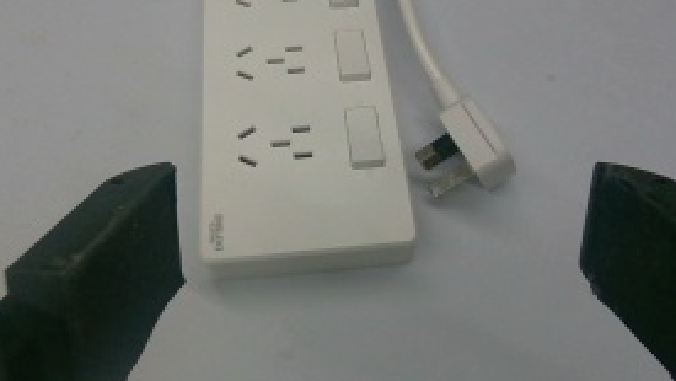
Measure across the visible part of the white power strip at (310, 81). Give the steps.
Actual size ~ 8.3 cm
Edge pixels: (205, 88), (386, 76)
Size in the image = sqrt((386 - 205)**2 + (88 - 76)**2) = 181 px
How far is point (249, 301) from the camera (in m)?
0.221
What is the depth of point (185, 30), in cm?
28.7
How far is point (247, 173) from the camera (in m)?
0.222
